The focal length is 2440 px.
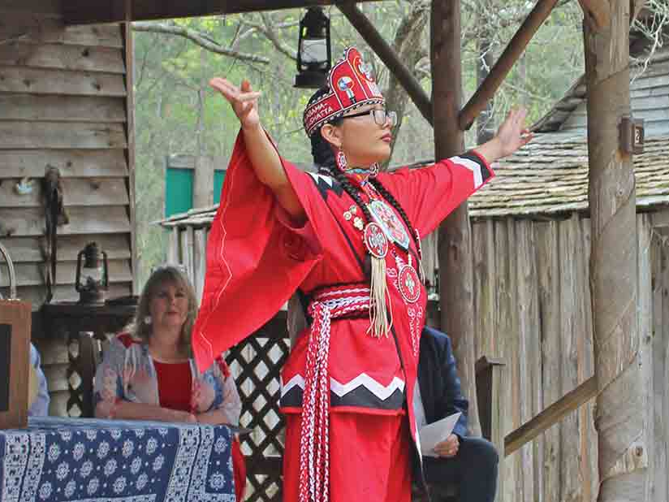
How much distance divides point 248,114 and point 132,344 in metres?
3.30

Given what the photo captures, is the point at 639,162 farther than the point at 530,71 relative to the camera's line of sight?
No

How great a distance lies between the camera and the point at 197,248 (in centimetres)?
1905

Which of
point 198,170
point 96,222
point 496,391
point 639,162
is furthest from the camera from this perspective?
point 198,170

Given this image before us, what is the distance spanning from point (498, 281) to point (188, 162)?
6054 mm

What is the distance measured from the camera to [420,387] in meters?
7.41

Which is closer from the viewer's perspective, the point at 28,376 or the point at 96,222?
the point at 28,376

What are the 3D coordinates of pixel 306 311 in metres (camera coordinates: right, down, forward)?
(-0.08, 0.18, 7.08)

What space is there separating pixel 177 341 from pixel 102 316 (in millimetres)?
2462

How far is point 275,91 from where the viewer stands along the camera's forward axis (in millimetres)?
30726

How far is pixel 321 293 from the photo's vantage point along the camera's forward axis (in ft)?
22.6

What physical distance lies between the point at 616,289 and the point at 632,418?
387 mm

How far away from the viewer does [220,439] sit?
687cm

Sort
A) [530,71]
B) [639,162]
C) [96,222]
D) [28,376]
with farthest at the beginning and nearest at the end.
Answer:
[530,71] → [639,162] → [96,222] → [28,376]

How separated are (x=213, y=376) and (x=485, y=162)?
208cm

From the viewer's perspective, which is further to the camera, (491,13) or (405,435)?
(491,13)

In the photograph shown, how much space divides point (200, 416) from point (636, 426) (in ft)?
8.16

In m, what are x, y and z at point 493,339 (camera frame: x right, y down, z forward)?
(1.06, 0.59, 16.22)

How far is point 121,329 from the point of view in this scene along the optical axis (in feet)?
37.9

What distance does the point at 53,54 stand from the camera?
13.3 m

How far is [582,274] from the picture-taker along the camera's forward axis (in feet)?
50.2

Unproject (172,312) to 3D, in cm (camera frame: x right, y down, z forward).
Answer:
(-62, 23, 928)

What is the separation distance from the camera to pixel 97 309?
11.8 m
